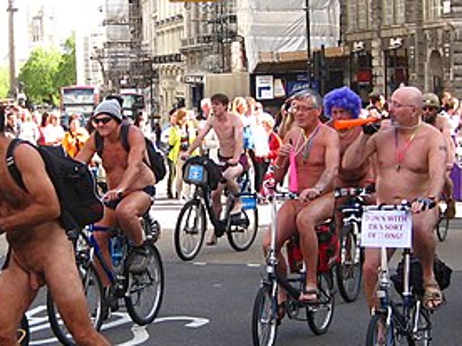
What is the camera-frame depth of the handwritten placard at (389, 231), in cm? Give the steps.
Opposite edges: (360, 229), (412, 229)
True span across the view ≈ 32.5 cm
Span in the image = 412 - 360 = 52 px
Focal length ≈ 1370 px
Depth = focal length * true span / span in the image = 1370 * 32.5 / 52 = 856.2 cm
